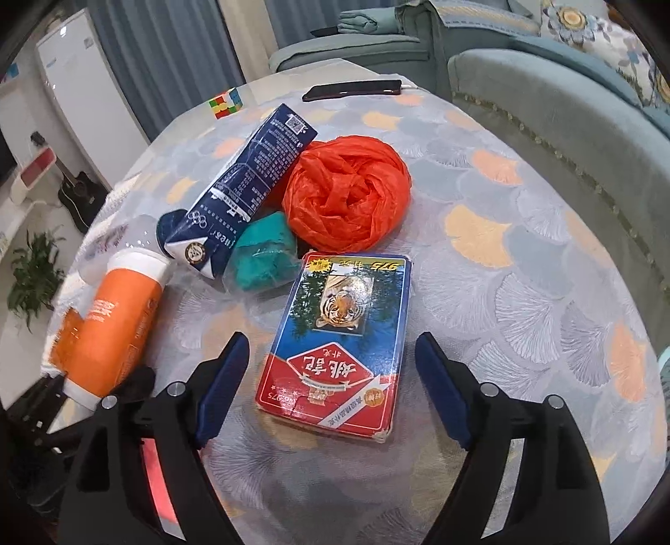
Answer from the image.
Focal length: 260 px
- In this picture, how far from the camera is the surface at 347,291? Answer in a sentence.
- It's roughly 12.3cm from the lens.
- From the camera's point of view, which is nearer: the surface at 196,168 or the surface at 421,452? Answer in a sentence.
- That's the surface at 421,452.
- Can you tell me which is farther away, the surface at 240,113 or the surface at 313,329? Answer in a sentence.
- The surface at 240,113 is the farther one.
- Quick check: how far is the surface at 196,168 from the surface at 240,113? Tell me briefly.
- Looks like 17.6cm.
- Is the surface at 427,273 located more distant from the camera compared to the surface at 369,448?
- Yes.
